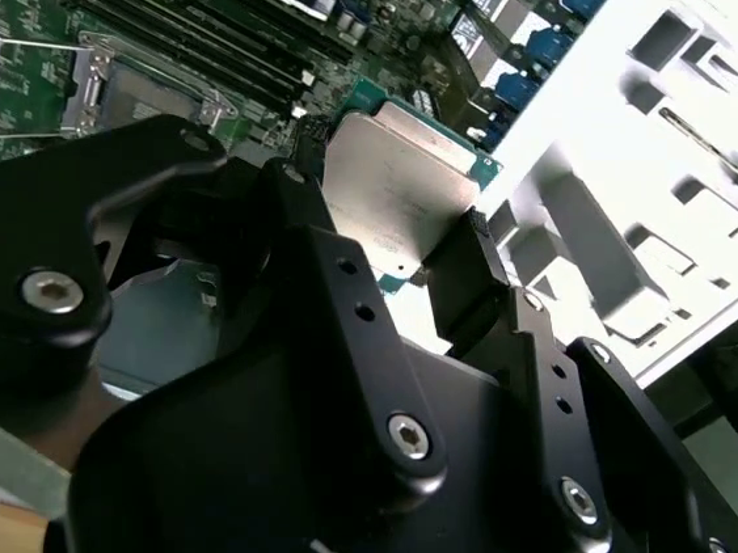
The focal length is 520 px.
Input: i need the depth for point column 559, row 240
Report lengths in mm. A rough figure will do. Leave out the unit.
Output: 404
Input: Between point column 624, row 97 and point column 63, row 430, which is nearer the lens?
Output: point column 63, row 430
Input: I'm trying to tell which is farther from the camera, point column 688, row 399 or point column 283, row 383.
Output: point column 688, row 399
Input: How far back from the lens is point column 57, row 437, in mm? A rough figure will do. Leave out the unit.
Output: 59
